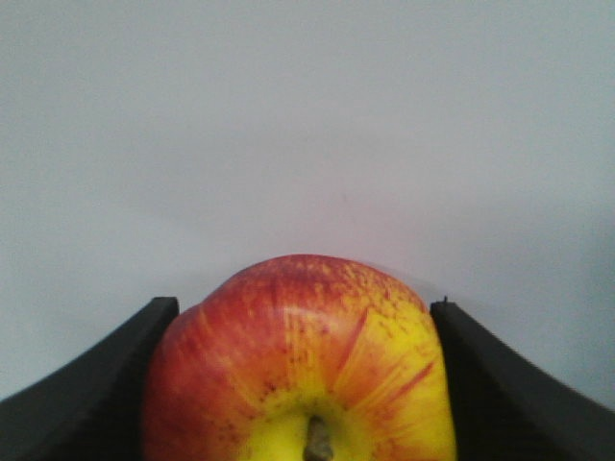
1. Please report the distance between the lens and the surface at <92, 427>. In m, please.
0.065 metres.
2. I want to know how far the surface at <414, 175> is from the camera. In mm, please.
142 millimetres.
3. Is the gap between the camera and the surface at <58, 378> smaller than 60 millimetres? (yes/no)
No.
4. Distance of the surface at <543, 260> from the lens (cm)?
14.2 centimetres.
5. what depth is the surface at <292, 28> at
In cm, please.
14.0 centimetres.
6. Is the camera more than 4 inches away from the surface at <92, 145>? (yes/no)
Yes.
